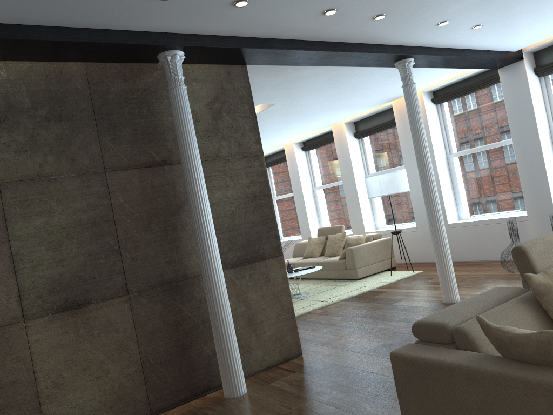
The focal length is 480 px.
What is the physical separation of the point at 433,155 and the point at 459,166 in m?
0.49

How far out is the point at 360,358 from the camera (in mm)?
4274

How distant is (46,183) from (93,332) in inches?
46.6

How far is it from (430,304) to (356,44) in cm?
311

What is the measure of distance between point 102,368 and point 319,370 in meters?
1.79

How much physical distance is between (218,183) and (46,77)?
1.63m

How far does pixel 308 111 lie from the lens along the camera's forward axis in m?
8.03

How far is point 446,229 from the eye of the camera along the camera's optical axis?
8310mm

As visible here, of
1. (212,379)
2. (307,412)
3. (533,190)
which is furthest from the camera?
(533,190)

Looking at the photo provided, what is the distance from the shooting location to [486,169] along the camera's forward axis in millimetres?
7891

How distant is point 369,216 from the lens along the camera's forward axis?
10.1 meters

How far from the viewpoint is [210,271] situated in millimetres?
3937

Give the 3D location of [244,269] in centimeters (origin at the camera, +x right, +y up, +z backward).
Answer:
(-29, -57, -445)

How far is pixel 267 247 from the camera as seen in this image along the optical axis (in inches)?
181

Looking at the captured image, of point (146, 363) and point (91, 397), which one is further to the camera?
point (146, 363)

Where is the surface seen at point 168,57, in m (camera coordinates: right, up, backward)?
(-0.89, 1.23, -3.94)

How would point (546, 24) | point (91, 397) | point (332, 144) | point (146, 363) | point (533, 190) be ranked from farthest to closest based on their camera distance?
point (332, 144)
point (533, 190)
point (546, 24)
point (146, 363)
point (91, 397)

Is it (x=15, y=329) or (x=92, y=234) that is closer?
(x=15, y=329)

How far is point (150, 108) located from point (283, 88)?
251 centimetres

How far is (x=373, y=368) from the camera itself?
396cm

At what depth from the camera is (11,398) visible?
3326mm

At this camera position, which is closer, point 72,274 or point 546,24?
point 72,274

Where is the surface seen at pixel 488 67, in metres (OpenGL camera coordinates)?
(3.06, 2.02, -6.92)
